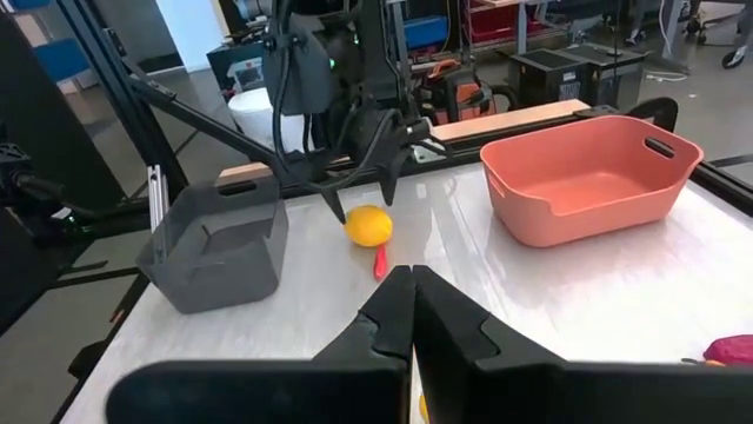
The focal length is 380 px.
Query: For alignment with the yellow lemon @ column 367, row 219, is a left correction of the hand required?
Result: Yes
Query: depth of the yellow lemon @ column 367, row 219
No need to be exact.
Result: 0.47 m
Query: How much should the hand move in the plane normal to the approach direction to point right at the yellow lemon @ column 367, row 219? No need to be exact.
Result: 0.02 m to the left; 0.12 m down
